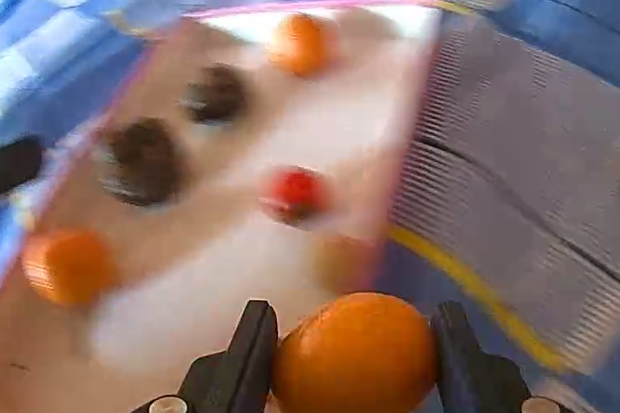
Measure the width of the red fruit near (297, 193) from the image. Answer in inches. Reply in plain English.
The real width of the red fruit near (297, 193) is roughly 1.1in.
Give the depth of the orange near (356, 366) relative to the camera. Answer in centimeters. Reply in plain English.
Looking through the camera, the orange near (356, 366) is about 9.7cm away.
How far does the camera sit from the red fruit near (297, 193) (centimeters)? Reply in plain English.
The red fruit near (297, 193) has a depth from the camera of 21.8cm.
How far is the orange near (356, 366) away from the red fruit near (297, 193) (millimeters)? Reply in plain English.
The red fruit near (297, 193) lies at a distance from the orange near (356, 366) of about 128mm.
